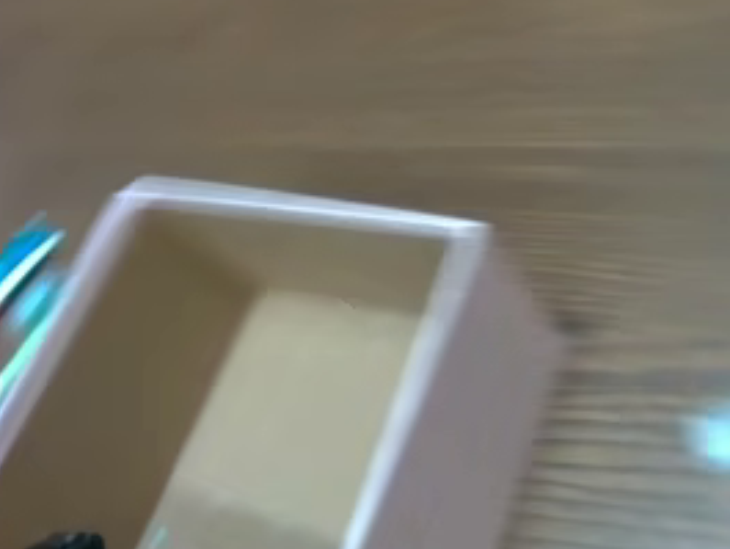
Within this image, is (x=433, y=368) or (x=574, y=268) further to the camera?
(x=574, y=268)

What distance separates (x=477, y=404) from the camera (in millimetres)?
331

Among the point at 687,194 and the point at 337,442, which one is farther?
the point at 337,442

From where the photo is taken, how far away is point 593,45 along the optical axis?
1.547 ft

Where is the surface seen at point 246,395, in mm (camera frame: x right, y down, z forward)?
(-57, 61, 469)

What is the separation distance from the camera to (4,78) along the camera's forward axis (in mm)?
755

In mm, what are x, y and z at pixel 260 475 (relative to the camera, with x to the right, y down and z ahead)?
(-47, 96, 442)

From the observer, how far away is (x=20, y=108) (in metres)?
0.72

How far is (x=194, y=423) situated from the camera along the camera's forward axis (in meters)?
0.48

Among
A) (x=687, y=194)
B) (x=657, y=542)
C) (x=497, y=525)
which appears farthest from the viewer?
(x=687, y=194)

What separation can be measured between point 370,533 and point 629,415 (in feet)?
0.44

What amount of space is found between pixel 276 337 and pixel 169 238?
77 mm

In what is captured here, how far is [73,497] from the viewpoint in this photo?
0.42 meters

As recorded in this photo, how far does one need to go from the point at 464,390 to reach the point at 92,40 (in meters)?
0.52

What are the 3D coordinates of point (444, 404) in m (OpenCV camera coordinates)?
(0.029, 0.045, 0.312)

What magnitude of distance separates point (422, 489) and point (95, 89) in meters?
0.48

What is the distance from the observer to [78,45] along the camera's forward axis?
0.73 metres

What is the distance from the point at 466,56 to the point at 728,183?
0.606 feet

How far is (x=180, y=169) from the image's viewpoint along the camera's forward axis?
59.0 cm

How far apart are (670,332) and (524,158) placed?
13.0 cm

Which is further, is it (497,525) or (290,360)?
(290,360)

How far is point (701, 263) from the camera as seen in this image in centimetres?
37.8

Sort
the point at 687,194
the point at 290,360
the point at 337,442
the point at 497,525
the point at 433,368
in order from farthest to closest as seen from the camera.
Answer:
the point at 290,360
the point at 337,442
the point at 687,194
the point at 497,525
the point at 433,368
